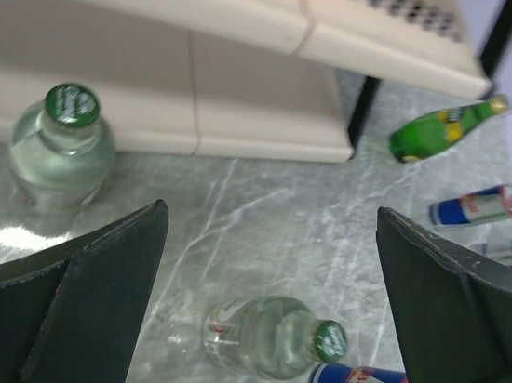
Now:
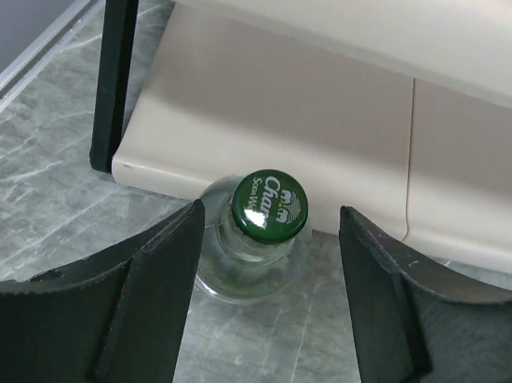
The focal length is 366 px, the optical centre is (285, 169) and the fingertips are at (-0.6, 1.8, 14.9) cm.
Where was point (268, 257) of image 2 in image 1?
[83, 146]
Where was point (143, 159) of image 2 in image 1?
out of view
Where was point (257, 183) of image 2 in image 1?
[60, 92]
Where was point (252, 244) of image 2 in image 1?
[67, 132]
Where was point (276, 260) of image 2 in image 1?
[90, 149]
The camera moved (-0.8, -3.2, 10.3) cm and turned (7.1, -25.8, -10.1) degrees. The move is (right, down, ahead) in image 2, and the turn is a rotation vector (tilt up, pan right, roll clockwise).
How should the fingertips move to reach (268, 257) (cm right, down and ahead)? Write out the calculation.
In image 1: (83, 146)
Lens distortion: small
Without the rotation = (83, 146) rotated by (-7.1, 25.8, 10.1) degrees = (267, 175)
Shift in y = 175 - 257 = -82 px
Pixels from centre = 175 - 169 = 6 px
Depth = (focal length · move down - pixels from centre · move ahead) / shift = (366 · (-3.2) - 6 · 10.3) / (-82) = (-1171.2 - 61.8) / (-82) = -1233 / (-82) = 15.0 cm
Right of the camera = (x - centre x) · depth / focal length = (268 - 285) · 15.0 / 366 = -0.7 cm
Down from the camera = (y - centre y) · depth / focal length = (257 - 169) · 15.0 / 366 = 3.6 cm
Offset = (right, down, depth) - fingertips = (-0.7, 3.6, 15.0) - (-0.6, 1.8, 14.9) = (-0.1, 1.8, 0.1) cm
Between the fingers? maybe
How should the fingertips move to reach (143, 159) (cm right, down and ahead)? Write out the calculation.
In image 1: out of view, so can't triangulate
Depth ≈ 26.5 cm
Right of the camera = (x - centre x) · depth / focal length = (143 - 285) · 26.5 / 366 = -10.3 cm
Down from the camera = (y - centre y) · depth / focal length = (159 - 169) · 26.5 / 366 = -0.7 cm
Offset = (right, down, depth) - fingertips = (-10.3, -0.7, 26.5) - (-0.6, 1.8, 14.9) = (-9.7, -2.5, 11.6) cm
Between the fingers? no
